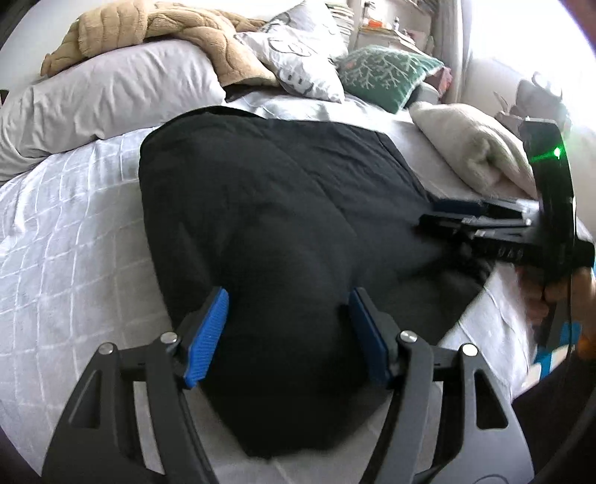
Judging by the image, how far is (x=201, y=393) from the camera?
11.6 centimetres

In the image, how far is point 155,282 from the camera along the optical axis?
172 millimetres

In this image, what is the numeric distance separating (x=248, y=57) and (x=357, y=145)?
1.401ft

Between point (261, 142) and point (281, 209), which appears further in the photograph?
point (261, 142)

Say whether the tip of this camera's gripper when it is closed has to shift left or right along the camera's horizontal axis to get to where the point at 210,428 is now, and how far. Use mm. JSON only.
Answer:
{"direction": "left", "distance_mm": 48}

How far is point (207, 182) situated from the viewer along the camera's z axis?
169 mm

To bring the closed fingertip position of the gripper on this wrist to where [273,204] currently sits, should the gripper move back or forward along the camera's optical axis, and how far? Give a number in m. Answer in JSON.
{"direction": "forward", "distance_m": 0.033}

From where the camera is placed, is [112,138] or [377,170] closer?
[377,170]

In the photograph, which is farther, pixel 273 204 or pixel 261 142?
pixel 261 142

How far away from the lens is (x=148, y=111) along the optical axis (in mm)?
354

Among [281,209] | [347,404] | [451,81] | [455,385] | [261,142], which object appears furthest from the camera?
[451,81]

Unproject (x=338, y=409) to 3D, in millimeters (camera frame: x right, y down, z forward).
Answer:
(24, 84, 87)

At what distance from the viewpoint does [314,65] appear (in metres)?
0.528

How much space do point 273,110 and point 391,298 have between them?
0.542 m

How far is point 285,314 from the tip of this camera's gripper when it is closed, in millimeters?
19

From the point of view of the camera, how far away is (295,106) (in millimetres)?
543

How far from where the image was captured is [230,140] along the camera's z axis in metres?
0.212

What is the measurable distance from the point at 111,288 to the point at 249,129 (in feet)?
0.706

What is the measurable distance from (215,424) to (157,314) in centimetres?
9.5

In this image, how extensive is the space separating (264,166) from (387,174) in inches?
5.35

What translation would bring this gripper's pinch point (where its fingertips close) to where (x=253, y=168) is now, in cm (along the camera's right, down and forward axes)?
(-3.0, -9.4, 5.7)

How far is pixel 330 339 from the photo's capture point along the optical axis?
0.104 m

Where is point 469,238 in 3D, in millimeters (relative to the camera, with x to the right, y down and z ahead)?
(146, 1, 144)

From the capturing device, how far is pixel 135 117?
0.345 m

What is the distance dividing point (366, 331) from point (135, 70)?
1.908 feet

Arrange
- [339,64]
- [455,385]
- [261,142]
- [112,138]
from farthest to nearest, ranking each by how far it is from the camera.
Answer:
1. [339,64]
2. [112,138]
3. [261,142]
4. [455,385]

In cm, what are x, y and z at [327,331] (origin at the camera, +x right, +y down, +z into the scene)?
(1.9, 4.7, 10.7)
